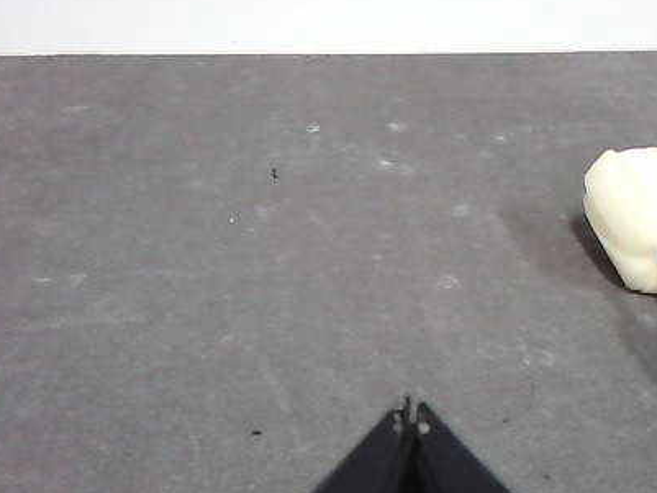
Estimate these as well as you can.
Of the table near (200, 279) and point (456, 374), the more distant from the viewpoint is the table near (200, 279).
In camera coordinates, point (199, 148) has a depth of 53.9 cm.
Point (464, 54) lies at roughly 73.2 cm from the camera.
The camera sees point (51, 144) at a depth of 54.3 cm.
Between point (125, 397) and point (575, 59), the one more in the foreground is point (125, 397).
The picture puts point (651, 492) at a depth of 25.9 cm.
